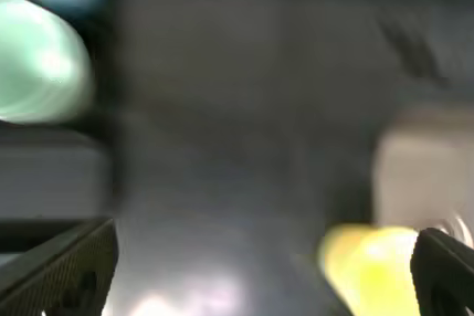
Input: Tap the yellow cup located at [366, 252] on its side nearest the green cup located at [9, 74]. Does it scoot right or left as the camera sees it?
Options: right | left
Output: right
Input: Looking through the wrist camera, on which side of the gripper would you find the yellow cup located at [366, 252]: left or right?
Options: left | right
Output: right
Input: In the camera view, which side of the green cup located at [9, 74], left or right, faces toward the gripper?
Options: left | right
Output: right
